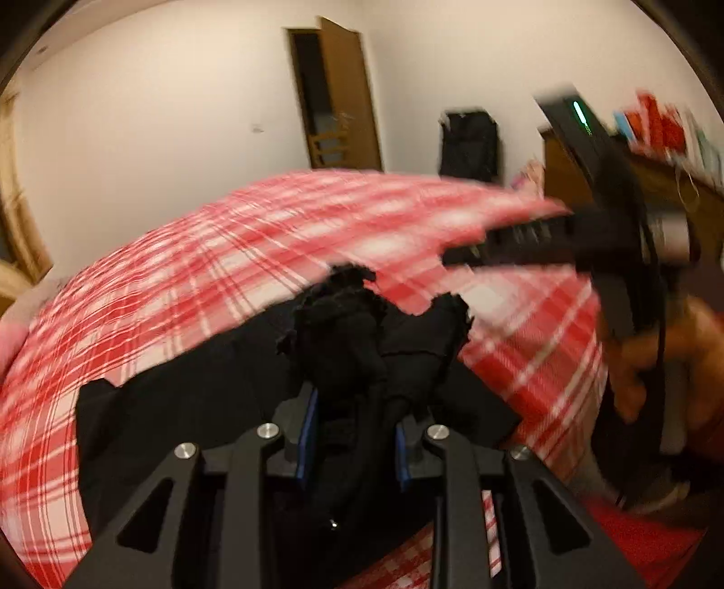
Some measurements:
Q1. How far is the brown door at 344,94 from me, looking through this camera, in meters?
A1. In camera coordinates, the brown door at 344,94 has a depth of 2.030 m.

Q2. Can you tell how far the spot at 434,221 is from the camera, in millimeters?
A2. The depth of the spot at 434,221 is 476 mm.

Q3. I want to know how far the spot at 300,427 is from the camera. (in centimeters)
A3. The spot at 300,427 has a depth from the camera of 7.9 cm.

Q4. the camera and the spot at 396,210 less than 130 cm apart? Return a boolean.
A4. true

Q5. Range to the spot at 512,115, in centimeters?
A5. The camera sees the spot at 512,115 at a depth of 157.2 cm.

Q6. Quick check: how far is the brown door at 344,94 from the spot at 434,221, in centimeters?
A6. Straight-line distance, the brown door at 344,94 to the spot at 434,221: 242.7 cm.

